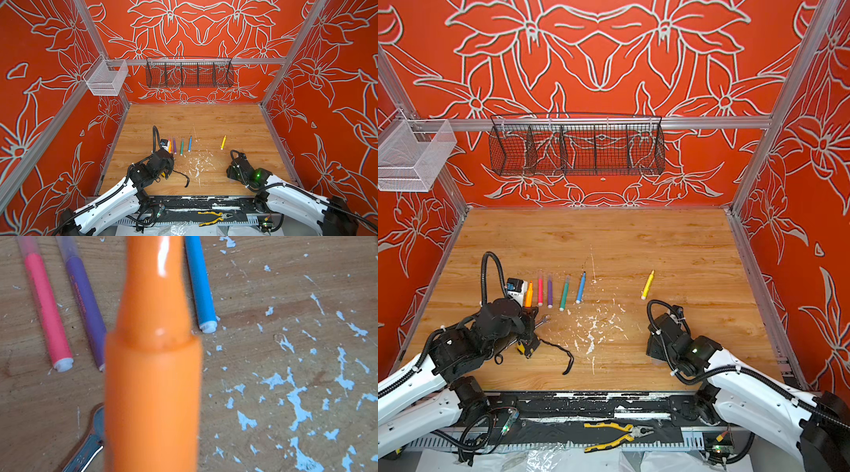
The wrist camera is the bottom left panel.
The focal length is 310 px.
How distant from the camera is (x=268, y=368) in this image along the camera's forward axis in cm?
29.0

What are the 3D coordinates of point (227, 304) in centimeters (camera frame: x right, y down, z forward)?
(3.3, -4.4, 29.8)

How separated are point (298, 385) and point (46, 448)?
0.21m

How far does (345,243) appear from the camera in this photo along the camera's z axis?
36.3 centimetres

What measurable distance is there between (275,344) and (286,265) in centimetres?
8.5

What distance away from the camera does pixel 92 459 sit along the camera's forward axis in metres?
0.23

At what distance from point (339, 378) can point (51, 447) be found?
9.75 inches

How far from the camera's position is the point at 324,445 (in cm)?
28.4

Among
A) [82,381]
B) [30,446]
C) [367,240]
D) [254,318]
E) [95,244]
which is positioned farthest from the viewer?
[367,240]

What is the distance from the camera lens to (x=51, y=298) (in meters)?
0.24

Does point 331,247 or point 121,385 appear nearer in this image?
point 121,385

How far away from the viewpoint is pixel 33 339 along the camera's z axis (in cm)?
23.7

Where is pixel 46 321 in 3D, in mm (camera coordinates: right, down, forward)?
(-112, -24, 232)

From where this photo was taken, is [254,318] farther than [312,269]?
No

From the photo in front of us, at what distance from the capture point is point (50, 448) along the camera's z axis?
22.1cm

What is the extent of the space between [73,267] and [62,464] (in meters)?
0.14

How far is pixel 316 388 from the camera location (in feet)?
0.98

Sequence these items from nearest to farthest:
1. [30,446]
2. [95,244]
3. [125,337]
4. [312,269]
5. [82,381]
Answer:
1. [125,337]
2. [30,446]
3. [82,381]
4. [95,244]
5. [312,269]

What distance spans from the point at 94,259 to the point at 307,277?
212 mm

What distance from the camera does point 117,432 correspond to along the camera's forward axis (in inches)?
1.94

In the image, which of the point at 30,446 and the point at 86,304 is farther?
the point at 86,304

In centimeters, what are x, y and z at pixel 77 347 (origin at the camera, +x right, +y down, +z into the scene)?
(-9.2, -0.6, 24.5)
